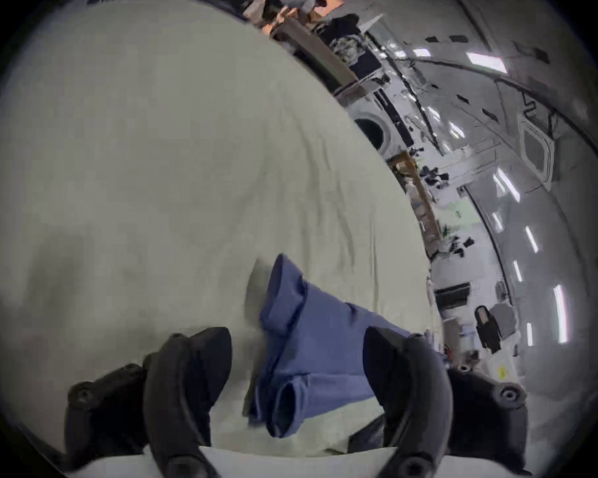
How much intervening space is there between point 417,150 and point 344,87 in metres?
6.078

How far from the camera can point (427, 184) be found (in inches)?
148.54

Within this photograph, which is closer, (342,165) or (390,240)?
(342,165)

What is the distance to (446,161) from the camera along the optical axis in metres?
5.063

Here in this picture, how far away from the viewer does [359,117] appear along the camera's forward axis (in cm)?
122.5

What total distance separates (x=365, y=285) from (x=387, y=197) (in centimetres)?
44.2

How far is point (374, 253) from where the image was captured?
1.080 ft

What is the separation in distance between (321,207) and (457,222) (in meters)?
5.831

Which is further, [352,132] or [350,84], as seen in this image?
[350,84]

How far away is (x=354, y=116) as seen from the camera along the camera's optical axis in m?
1.226

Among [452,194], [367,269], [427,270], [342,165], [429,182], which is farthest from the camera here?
[452,194]

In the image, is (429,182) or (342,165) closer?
(342,165)

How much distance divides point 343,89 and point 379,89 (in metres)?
0.373

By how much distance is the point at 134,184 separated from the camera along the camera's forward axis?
0.090m

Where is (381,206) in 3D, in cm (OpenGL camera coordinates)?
(22.6, 9.0, -47.7)

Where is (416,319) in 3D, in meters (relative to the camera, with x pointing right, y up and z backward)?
(0.376, -0.254, -0.485)

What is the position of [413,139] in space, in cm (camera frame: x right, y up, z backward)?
(99.1, 86.8, -127.2)

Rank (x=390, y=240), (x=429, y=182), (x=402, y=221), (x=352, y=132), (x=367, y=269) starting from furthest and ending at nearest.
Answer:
(x=429, y=182) > (x=402, y=221) > (x=352, y=132) > (x=390, y=240) > (x=367, y=269)

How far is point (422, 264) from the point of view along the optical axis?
2.775 feet

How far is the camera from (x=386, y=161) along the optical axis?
149.7 centimetres

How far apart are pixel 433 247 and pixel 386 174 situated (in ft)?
13.415

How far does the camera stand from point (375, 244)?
34.8 centimetres

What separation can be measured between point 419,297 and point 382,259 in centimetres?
39.4
